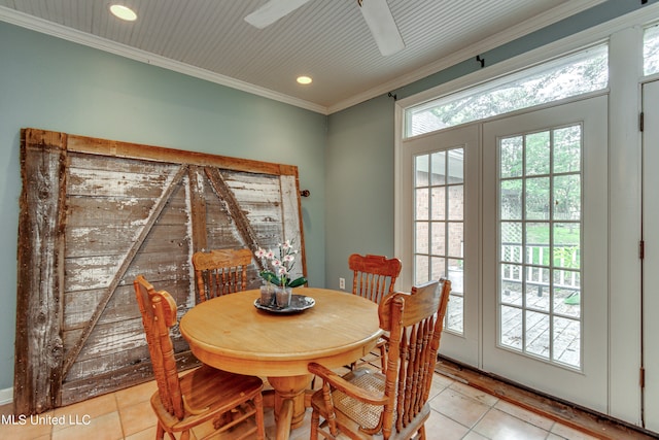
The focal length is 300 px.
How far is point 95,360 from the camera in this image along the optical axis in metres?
2.25

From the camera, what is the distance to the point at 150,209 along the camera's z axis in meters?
2.60

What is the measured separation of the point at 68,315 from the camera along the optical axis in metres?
2.19

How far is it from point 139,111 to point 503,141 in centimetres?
310

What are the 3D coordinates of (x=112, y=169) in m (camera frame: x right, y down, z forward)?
(-1.76, -0.41, 2.45)

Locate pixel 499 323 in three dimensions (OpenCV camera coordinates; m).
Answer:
(1.38, 0.83, 2.45)

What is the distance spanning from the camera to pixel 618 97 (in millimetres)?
1914

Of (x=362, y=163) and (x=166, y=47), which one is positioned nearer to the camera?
(x=166, y=47)

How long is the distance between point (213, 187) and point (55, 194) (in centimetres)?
115

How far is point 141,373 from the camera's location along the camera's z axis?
241 centimetres

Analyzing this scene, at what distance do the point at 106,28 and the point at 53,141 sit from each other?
95cm

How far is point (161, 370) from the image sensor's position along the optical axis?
1.25 m

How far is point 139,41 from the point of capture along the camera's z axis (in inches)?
97.8

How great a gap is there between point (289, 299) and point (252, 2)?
6.44 ft

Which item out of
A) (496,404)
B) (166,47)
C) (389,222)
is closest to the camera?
(496,404)

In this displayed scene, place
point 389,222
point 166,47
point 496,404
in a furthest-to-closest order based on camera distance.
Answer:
point 389,222 → point 166,47 → point 496,404

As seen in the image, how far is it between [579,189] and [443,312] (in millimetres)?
1565

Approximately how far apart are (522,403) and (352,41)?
302 cm

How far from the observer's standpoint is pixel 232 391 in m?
1.47

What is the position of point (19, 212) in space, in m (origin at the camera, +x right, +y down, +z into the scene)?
(-2.20, -0.05, 2.15)

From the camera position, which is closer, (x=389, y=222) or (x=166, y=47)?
(x=166, y=47)

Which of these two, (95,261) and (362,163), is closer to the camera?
(95,261)

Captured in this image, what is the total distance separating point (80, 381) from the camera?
7.16ft
